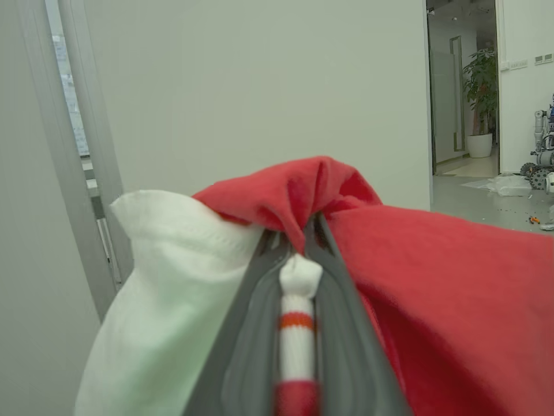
(1) From the camera, how far is pixel (x=463, y=138)? Roughly is fine. Answer in a sentence.
Solution: From the lens, pixel (x=463, y=138) is about 4185 mm away.
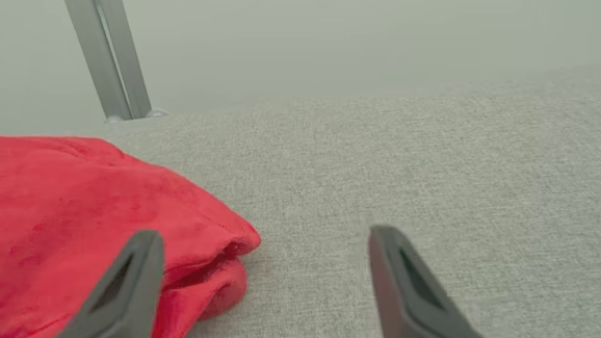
(2) From the camera, how far is pixel (x=70, y=120)? Roughly is fine. Answer in a sentence.
Solution: From the lens, pixel (x=70, y=120) is about 758 mm away.
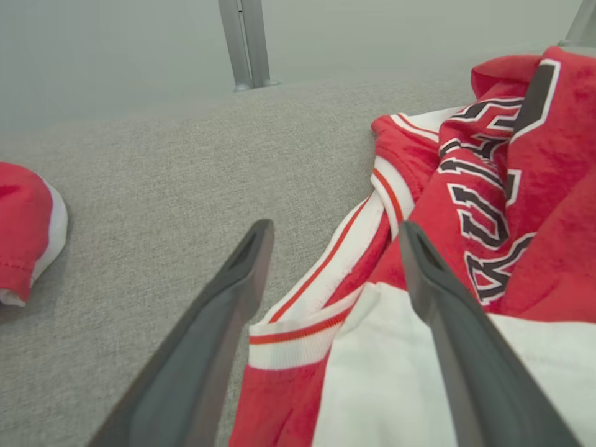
(3) From the camera, how far is the garment at pixel (x=582, y=187)? Roughly is fine. Answer in a sentence.
Solution: From the lens, the garment at pixel (x=582, y=187) is about 120 mm away.
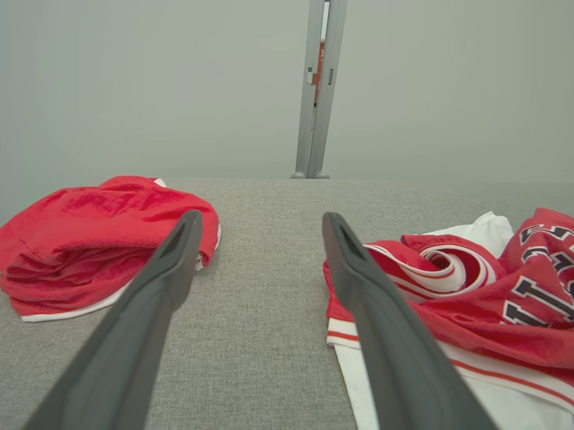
(4) From the camera, how far is pixel (x=226, y=255)? Roughly is fine. Answer in a sentence.
Solution: From the lens, pixel (x=226, y=255) is about 286 mm away.
